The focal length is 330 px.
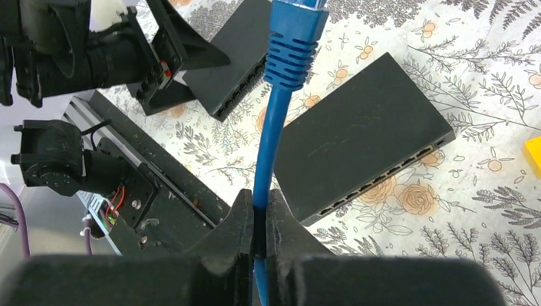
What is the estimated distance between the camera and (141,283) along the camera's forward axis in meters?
0.03

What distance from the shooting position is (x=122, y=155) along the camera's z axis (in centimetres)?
53.4

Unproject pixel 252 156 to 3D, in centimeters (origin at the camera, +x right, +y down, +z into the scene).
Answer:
(-2.3, 0.4, 40.1)

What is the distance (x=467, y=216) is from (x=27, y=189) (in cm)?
82.6

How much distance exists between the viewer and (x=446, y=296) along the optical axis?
0.03 meters

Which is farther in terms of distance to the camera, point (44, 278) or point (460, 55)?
point (460, 55)

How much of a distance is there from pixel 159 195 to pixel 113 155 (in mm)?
138

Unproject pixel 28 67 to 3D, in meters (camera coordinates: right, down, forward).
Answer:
(-0.223, -0.079, 0.298)

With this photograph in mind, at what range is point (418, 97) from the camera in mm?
290

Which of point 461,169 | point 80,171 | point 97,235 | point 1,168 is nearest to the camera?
point 461,169

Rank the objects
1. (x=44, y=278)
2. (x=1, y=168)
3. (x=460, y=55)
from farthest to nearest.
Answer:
(x=1, y=168) > (x=460, y=55) > (x=44, y=278)

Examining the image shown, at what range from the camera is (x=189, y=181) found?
1.480 feet

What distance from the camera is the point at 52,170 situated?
0.41 meters

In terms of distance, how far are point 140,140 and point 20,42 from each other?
0.894 ft

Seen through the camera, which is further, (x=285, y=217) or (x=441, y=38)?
(x=441, y=38)

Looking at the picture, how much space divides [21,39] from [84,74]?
0.06 meters

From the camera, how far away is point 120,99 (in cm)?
60.4

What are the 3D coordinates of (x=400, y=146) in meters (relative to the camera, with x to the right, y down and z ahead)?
(0.111, -0.006, 0.287)

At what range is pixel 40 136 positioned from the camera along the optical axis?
420 millimetres

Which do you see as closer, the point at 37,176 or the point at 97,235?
the point at 37,176

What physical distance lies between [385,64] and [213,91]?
0.718ft

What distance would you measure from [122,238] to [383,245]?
1.220 feet

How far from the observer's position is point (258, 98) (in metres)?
0.42
